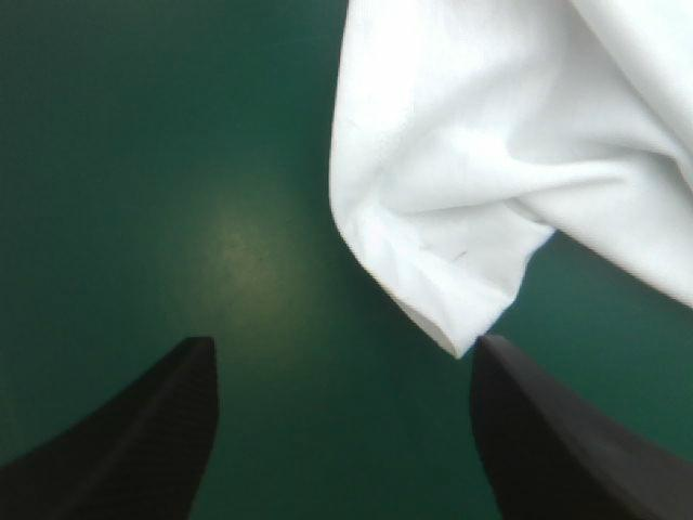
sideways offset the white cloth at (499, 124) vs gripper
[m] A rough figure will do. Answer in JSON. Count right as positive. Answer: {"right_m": 0.05}
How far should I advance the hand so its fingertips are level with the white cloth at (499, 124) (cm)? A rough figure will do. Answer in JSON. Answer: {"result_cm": 7}
